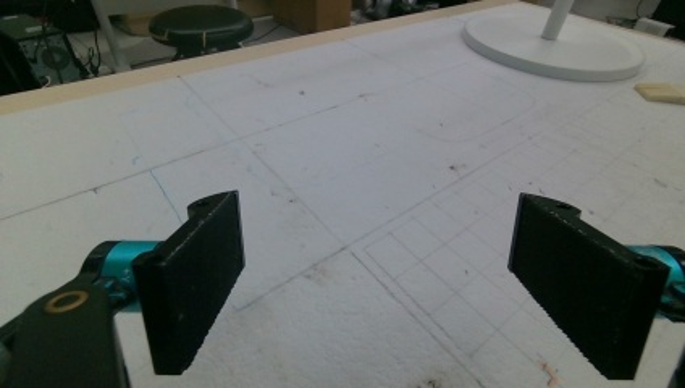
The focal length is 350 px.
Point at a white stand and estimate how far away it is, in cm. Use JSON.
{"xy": [584, 54], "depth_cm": 40.2}
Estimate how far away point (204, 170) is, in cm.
22.9
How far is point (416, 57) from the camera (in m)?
0.397
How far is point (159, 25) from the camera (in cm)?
100.8
